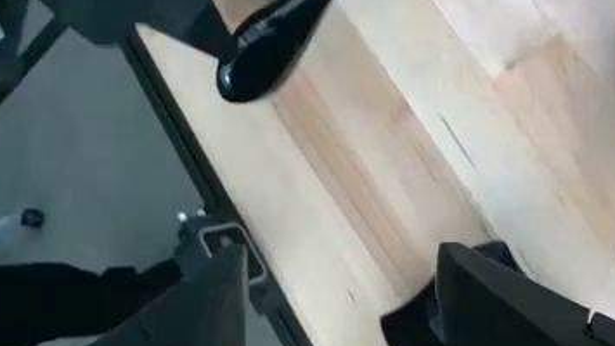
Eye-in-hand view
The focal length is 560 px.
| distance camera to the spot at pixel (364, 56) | 0.36 metres |
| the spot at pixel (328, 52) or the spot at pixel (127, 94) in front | the spot at pixel (328, 52) |
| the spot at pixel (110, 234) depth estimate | 1.57 metres |
